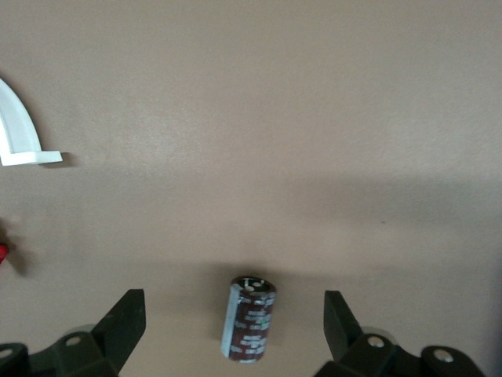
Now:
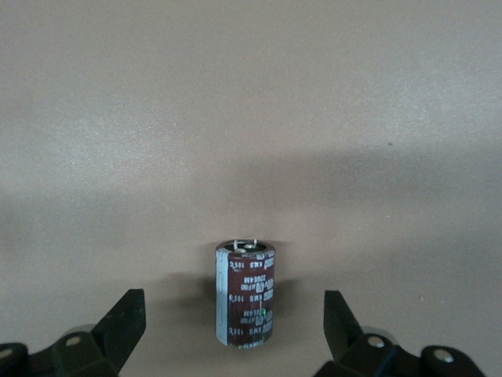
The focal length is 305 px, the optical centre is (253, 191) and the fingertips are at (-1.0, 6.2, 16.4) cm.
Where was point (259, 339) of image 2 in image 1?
[253, 358]
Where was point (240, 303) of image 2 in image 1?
[242, 329]
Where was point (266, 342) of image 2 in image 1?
[258, 359]
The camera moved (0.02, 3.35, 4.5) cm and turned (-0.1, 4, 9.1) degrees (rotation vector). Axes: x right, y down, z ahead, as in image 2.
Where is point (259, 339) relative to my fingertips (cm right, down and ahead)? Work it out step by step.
In image 1: (253, 358)
Lens distortion: small
Without the rotation = (253, 358) rotated by (0.1, -4, -9.1) degrees = (258, 357)
Parallax in y = 357 − 339 = 18 px
Pixels from centre = 357 − 191 = 166 px
Depth = (focal length × move down − pixels from centre × move ahead) ÷ parallax = (305 × 3.35 − 166 × 4.5) ÷ 18 = (1021.75 − 747) ÷ 18 = 274.75 ÷ 18 = 15.3 cm
Right of the camera = (x − centre x) × depth ÷ focal length = (259 − 253) × 15.3 ÷ 305 = 0.3 cm
Down from the camera = (y − centre y) × depth ÷ focal length = (339 − 191) × 15.3 ÷ 305 = 7.4 cm
From the fingertips = (right, down, depth) − fingertips = (0.3, 7.4, 15.3) − (-1.0, 6.2, 16.4) = (1.3, 1.2, -1.1) cm
Is that point where the fingertips would close? maybe
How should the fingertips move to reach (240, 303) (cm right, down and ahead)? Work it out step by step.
In image 1: (242, 329)
Lens distortion: small
Without the rotation = (242, 329) rotated by (0.1, -4, -9.1) degrees = (243, 330)
Parallax in y = 330 − 303 = 27 px
Pixels from centre = 330 − 191 = 139 px
Depth = (focal length × move down − pixels from centre × move ahead) ÷ parallax = (305 × 3.35 − 139 × 4.5) ÷ 27 = (1021.75 − 625.5) ÷ 27 = 396.25 ÷ 27 = 14.7 cm
Right of the camera = (x − centre x) × depth ÷ focal length = (240 − 253) × 14.7 ÷ 305 = -0.6 cm
Down from the camera = (y − centre y) × depth ÷ focal length = (303 − 191) × 14.7 ÷ 305 = 5.4 cm
From the fingertips = (right, down, depth) − fingertips = (-0.6, 5.4, 14.7) − (-1.0, 6.2, 16.4) = (0.4, -0.8, -1.7) cm
Is that point where the fingertips would close? maybe
